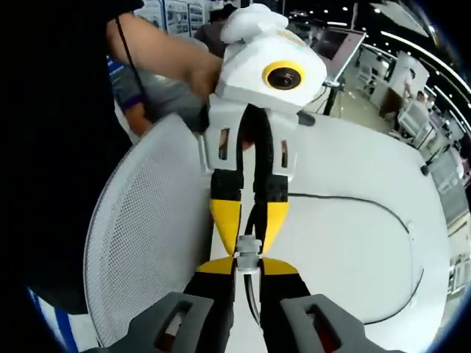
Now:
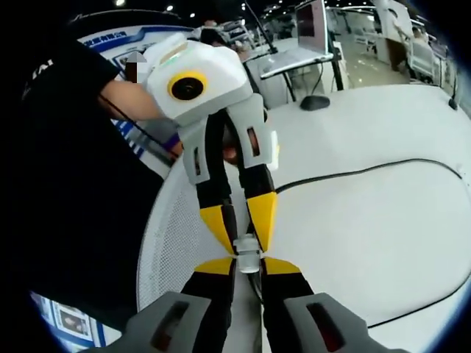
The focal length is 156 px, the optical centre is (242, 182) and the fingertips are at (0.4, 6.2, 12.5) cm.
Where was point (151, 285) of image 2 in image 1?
[100, 267]
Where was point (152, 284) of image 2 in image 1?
[102, 267]
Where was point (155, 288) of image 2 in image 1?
[105, 271]
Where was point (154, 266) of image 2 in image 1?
[105, 245]
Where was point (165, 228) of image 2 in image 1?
[122, 202]
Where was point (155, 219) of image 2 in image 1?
[115, 188]
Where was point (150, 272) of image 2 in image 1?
[100, 251]
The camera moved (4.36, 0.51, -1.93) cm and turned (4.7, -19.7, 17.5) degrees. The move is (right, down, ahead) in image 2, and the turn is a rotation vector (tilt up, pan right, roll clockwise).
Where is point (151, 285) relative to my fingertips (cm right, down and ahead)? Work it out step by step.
Match in image 1: (100, 267)
Lens distortion: too large to triangulate
Depth ≈ 15.8 cm
Right of the camera ≈ -13.0 cm
Down from the camera ≈ 14.8 cm
Offset = (right, down, depth) − fingertips = (-13.0, 14.8, 15.8) − (0.4, 6.2, 12.5) = (-13.4, 8.6, 3.3) cm
If I closed now, would that point be between the fingertips? no
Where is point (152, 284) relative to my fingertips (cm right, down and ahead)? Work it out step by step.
Match in image 1: (102, 267)
Lens distortion: too large to triangulate
Depth ≈ 16.1 cm
Right of the camera ≈ -12.9 cm
Down from the camera ≈ 14.8 cm
Offset = (right, down, depth) − fingertips = (-12.9, 14.8, 16.1) − (0.4, 6.2, 12.5) = (-13.3, 8.6, 3.6) cm
If I closed now, would that point be between the fingertips? no
